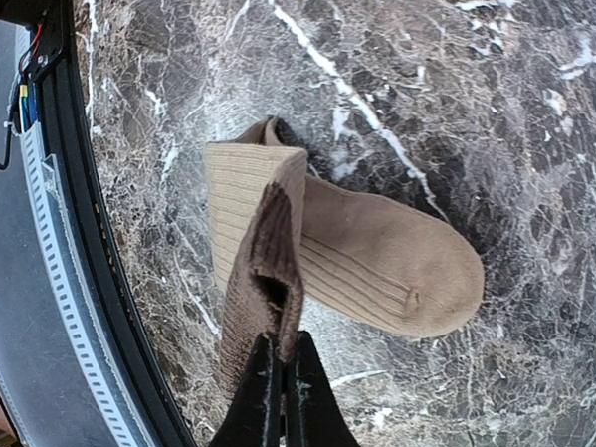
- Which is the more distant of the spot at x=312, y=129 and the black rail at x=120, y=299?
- The black rail at x=120, y=299.
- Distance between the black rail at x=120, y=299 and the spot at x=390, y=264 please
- About 22.4cm.
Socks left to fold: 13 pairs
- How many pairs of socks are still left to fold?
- 13 pairs
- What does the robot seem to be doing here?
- Picking up or folding socks
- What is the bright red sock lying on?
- The sock is brown, not red; it's on a marbled surface.
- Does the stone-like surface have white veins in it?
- Yes, it has white veins.
